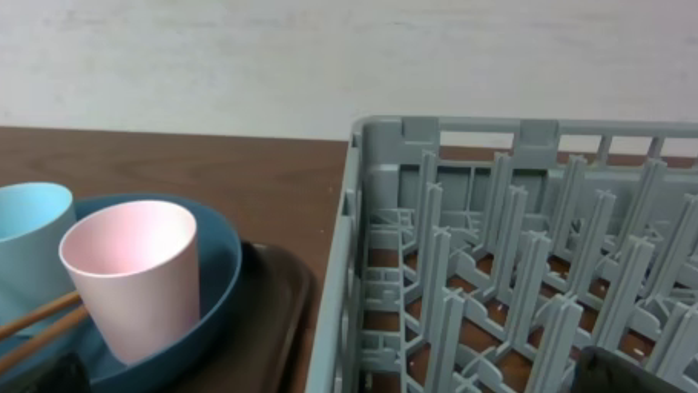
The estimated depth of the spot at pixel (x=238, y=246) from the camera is 34.2 centimeters.
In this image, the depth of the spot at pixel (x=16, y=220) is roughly 31.9 centimeters.
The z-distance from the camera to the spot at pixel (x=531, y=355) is 30.6 centimeters.
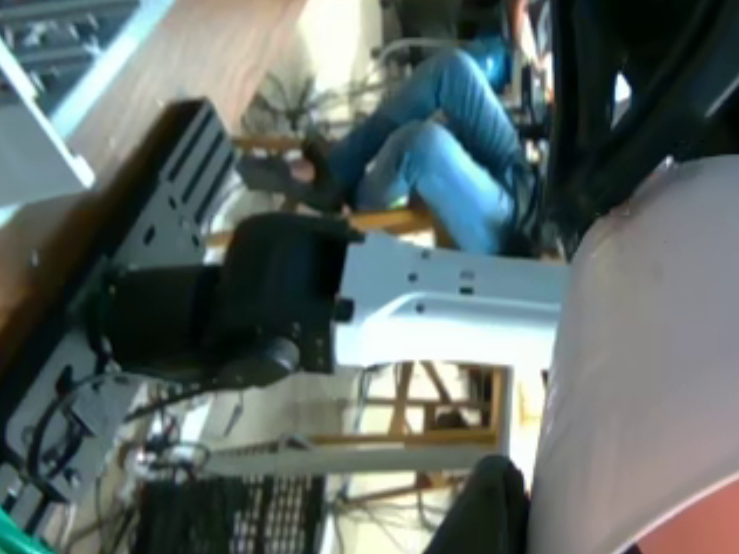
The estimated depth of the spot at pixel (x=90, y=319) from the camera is 45.9 centimeters.
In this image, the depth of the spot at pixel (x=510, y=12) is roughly 336.0 centimeters.
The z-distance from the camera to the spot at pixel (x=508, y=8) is 336.6 centimeters.
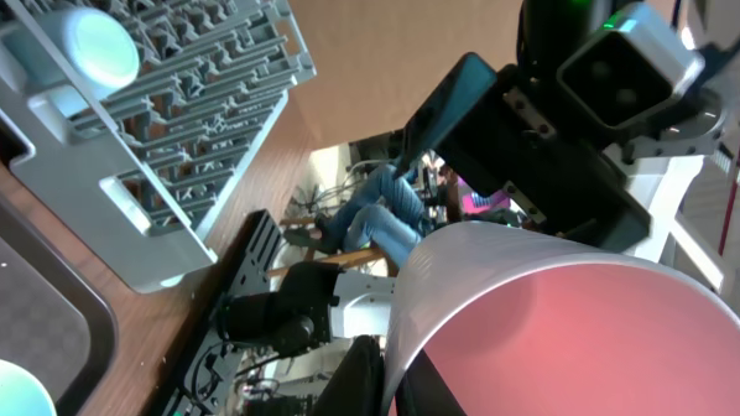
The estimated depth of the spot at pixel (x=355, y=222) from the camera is 195.8 centimeters.
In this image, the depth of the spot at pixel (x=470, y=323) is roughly 13.7 centimeters.
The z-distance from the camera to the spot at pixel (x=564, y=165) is 22.0 centimeters.
